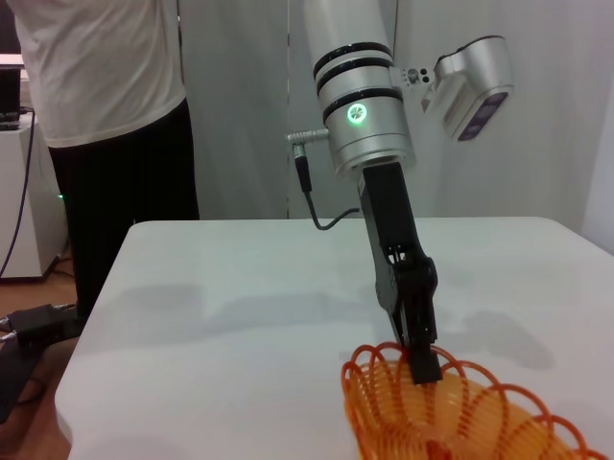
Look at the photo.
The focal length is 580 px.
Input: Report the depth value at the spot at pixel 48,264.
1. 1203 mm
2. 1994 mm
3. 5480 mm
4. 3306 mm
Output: 2
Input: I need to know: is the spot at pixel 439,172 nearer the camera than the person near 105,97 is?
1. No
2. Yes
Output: 1
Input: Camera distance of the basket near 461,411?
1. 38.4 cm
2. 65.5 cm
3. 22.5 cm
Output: 1
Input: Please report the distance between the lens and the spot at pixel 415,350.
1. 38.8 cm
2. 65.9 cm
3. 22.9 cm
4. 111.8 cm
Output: 1
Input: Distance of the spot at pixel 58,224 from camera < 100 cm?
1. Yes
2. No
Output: 2
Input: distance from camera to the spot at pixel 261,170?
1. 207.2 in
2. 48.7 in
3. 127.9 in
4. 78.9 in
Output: 4
